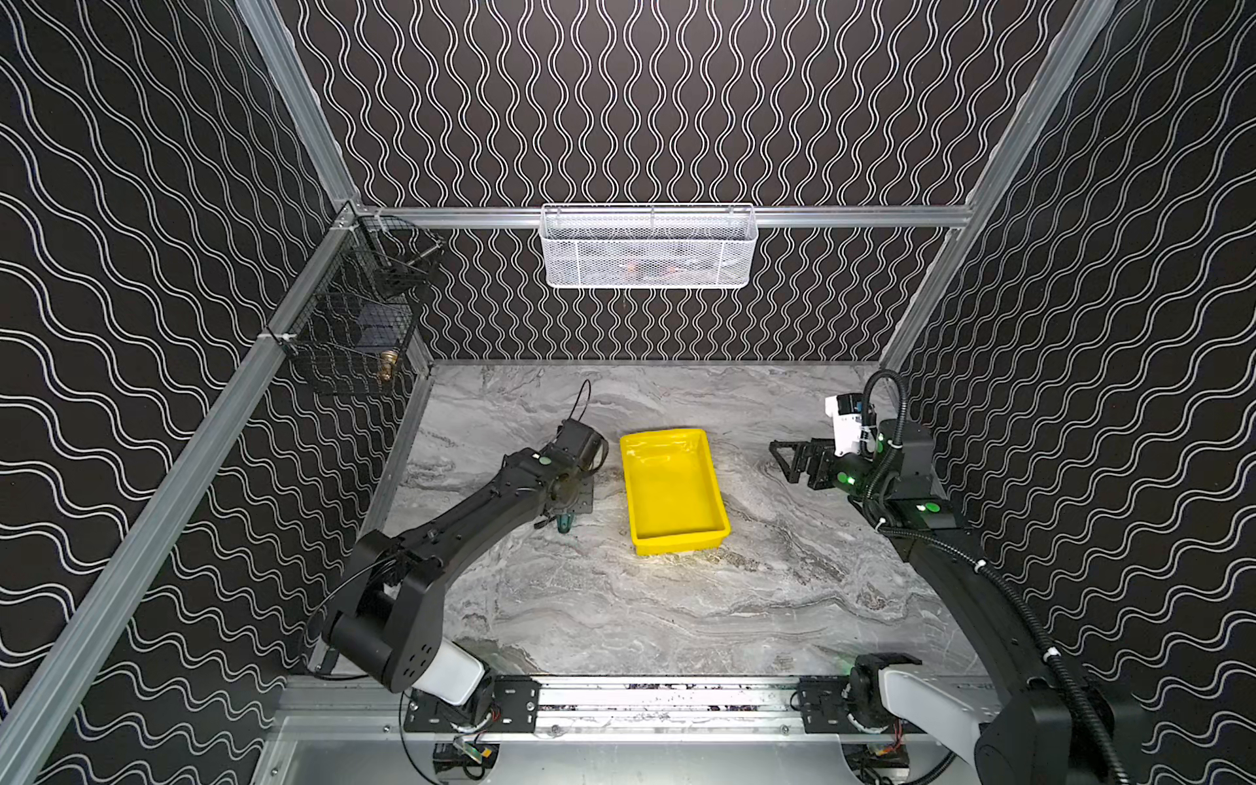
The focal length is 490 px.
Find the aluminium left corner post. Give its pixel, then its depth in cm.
(275, 44), 72.2 cm
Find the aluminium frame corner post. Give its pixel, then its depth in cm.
(1048, 70), 76.2 cm
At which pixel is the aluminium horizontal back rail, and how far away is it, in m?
(365, 217), 0.926 m
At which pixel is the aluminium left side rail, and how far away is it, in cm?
(239, 425), 63.7 cm
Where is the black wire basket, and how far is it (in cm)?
(358, 318), 93.0 cm
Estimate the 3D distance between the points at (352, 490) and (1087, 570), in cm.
124.6
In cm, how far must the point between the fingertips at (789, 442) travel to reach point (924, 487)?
22.8
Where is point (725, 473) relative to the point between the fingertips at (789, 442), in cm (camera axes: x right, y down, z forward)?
-6.5, 7.7, 21.7
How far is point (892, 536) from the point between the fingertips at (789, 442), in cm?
25.3
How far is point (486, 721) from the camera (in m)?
0.73
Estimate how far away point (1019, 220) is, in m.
0.85
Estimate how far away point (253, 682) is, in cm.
71.4
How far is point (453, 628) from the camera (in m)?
0.84
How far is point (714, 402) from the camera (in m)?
1.16
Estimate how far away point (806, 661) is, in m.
0.81
